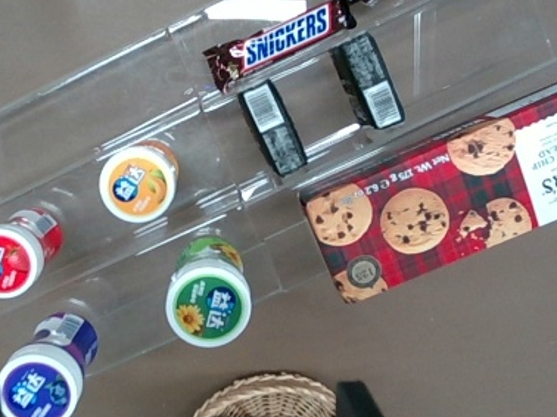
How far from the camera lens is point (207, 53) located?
480 mm

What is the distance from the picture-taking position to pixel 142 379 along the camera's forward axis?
1.979 ft

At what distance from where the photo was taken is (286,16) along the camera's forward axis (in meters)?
0.544

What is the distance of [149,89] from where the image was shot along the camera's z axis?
1.792 feet

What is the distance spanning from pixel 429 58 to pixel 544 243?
21.9cm

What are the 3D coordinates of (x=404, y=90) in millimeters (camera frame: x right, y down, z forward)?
(118, -112, 568)

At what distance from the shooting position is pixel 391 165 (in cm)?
41.4

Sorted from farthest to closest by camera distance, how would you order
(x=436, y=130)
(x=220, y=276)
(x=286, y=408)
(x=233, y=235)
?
(x=286, y=408) → (x=436, y=130) → (x=233, y=235) → (x=220, y=276)

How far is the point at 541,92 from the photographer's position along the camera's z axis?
0.449 meters

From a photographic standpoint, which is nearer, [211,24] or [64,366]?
[64,366]

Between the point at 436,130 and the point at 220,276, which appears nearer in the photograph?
the point at 220,276

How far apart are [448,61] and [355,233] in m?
0.242

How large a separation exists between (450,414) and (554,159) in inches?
13.29

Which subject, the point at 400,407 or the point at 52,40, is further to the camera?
the point at 400,407

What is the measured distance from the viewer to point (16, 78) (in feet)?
1.755

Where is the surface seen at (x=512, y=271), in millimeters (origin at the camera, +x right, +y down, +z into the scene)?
(230, 62, 618)

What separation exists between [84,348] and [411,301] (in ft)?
1.110

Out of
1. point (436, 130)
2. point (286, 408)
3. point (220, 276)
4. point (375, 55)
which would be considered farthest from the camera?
point (286, 408)

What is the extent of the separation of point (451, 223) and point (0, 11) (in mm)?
442

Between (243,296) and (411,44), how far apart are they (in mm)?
319

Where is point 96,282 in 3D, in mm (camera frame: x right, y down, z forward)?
(-167, 68, 525)

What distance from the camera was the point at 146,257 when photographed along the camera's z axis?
1.797 ft

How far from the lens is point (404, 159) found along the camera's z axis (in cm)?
41.3
